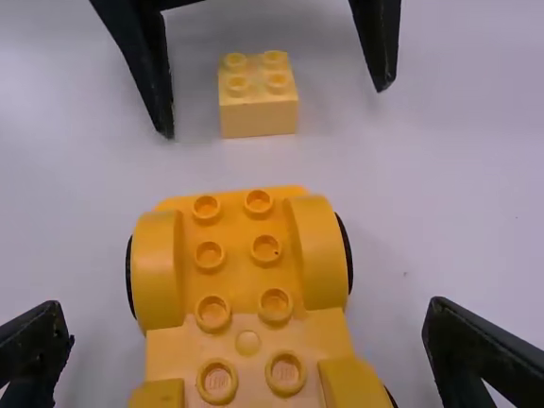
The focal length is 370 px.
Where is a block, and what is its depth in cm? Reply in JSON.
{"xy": [257, 87], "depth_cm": 15.2}
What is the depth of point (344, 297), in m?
0.095
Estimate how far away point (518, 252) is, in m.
0.124
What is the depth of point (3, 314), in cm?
11.9
